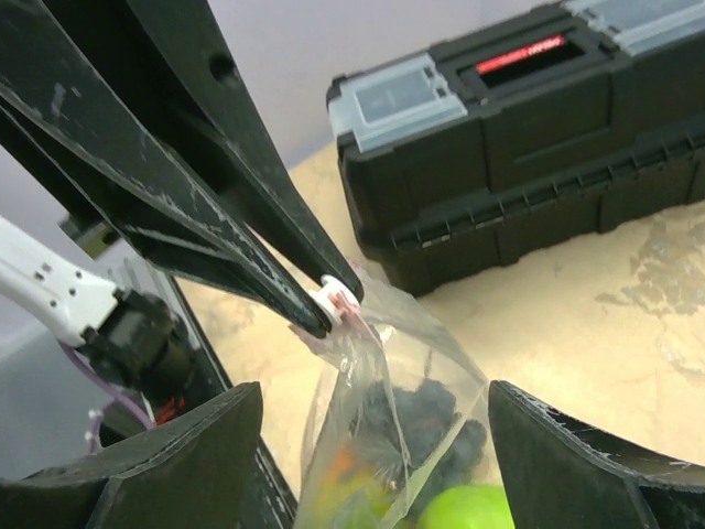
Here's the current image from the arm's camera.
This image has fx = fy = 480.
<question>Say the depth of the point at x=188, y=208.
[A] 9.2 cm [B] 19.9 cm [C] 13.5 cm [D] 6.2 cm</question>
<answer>[C]</answer>
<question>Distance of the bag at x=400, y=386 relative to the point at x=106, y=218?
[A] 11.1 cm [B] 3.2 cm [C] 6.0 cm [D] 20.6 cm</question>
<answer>[A]</answer>
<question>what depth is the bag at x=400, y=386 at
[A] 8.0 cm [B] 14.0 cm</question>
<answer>[B]</answer>
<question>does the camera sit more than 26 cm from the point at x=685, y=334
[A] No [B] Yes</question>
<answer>[B]</answer>
